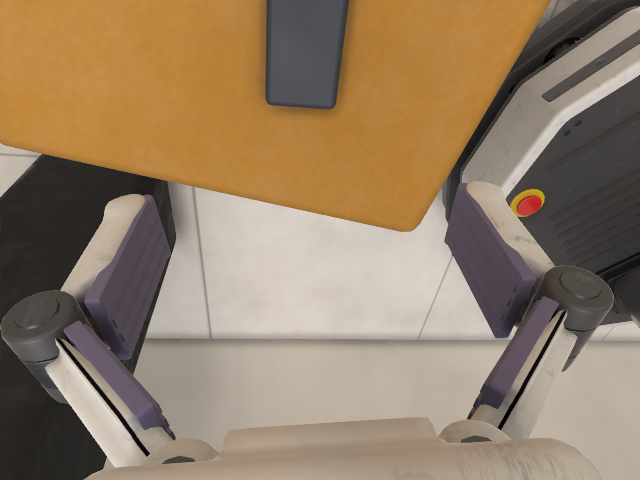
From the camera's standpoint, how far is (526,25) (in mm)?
267

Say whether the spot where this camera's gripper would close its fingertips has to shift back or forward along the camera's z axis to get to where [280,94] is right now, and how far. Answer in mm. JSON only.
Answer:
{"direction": "forward", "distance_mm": 139}

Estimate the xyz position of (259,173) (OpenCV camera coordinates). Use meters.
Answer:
(-0.049, -0.053, 0.325)

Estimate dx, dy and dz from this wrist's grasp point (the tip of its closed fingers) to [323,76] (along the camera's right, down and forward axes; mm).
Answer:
(6, -101, 133)

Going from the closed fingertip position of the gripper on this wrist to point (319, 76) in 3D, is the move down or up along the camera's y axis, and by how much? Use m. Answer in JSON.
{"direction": "up", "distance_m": 0.101}

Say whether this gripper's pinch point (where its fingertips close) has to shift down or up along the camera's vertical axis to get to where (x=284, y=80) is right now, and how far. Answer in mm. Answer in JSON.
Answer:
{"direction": "up", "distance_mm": 99}

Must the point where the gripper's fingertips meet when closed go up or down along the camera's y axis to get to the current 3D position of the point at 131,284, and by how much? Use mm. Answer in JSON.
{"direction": "down", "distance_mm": 20}

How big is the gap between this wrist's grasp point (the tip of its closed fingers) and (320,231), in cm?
77.2

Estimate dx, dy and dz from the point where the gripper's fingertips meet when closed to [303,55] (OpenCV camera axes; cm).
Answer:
(-0.7, -11.1, 12.4)

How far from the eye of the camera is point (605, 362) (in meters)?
1.202

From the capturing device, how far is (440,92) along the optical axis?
292 millimetres

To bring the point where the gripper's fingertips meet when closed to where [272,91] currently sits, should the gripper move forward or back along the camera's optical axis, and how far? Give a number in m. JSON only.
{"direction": "forward", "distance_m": 0.137}

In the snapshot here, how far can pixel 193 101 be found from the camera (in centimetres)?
28.4

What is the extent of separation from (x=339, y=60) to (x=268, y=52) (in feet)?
0.152

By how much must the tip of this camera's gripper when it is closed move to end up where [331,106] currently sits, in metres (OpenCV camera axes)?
(0.012, -0.086, 0.147)

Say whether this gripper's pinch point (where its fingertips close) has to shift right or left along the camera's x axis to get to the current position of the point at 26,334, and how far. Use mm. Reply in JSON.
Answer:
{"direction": "left", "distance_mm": 57}

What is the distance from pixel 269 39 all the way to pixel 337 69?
1.86 inches

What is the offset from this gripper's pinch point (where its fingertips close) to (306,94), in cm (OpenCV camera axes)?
(-0.6, -9.2, 14.0)

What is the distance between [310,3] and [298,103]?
61 mm

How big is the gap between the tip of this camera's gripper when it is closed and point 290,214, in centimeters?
74.0
